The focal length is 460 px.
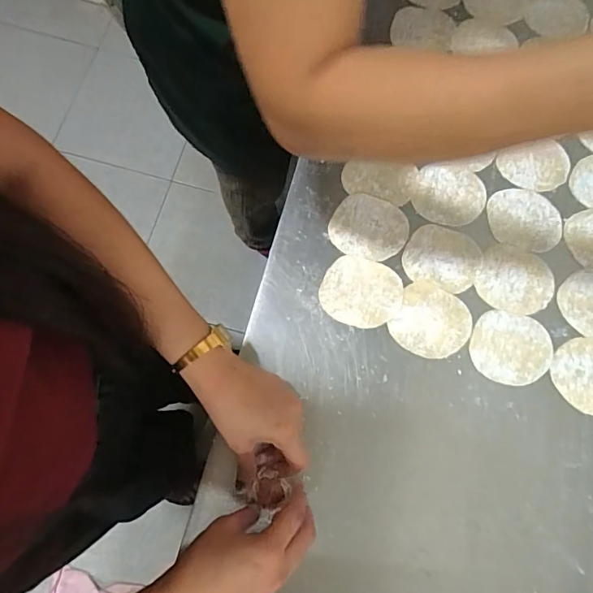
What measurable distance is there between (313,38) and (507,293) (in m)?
0.34

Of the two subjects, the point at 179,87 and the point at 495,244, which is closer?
the point at 495,244

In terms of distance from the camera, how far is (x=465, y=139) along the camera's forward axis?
0.29m

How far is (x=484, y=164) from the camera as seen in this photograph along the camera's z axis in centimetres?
53.8

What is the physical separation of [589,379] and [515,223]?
0.604 ft

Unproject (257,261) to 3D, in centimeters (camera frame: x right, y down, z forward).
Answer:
(-11.5, -10.1, 133.9)

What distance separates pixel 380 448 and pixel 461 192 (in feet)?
0.99

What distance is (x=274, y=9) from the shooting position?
28.8 centimetres

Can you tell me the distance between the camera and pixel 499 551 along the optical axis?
43.4 centimetres

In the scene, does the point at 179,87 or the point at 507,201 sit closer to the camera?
the point at 507,201

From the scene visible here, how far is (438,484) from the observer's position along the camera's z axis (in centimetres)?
44.6

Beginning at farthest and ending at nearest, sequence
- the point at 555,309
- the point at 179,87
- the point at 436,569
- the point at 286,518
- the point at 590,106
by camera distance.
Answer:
1. the point at 179,87
2. the point at 555,309
3. the point at 436,569
4. the point at 286,518
5. the point at 590,106

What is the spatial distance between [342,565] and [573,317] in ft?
1.15

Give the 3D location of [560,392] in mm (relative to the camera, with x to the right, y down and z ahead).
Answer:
(272, 99, 474)

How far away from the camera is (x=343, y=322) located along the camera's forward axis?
0.49 meters

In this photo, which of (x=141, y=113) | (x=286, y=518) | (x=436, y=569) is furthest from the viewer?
(x=141, y=113)

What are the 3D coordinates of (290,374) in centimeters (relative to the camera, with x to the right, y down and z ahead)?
(-0.6, 8.1, 47.2)

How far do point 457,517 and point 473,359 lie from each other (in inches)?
6.07

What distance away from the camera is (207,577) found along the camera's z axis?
336 millimetres

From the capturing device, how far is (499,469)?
0.45 m

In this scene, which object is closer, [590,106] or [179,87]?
[590,106]

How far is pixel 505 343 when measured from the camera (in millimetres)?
485

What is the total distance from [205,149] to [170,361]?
541 mm
